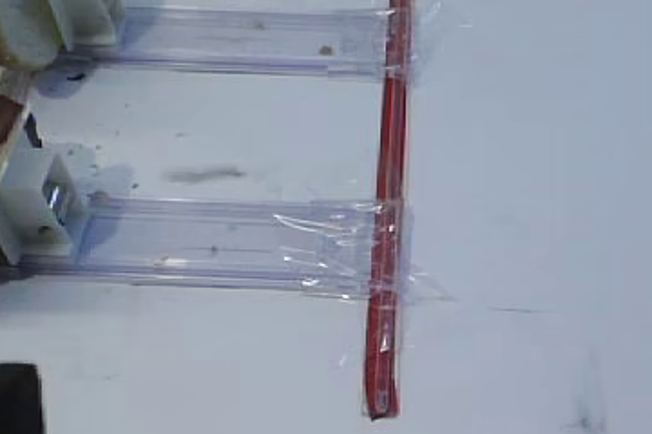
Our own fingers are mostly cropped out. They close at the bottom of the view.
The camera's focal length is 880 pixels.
> How big is the sideways gap from the hand to the red strip, and which way?
right 0.8cm
> how far till the fingertips are even with the red strip
15.3cm
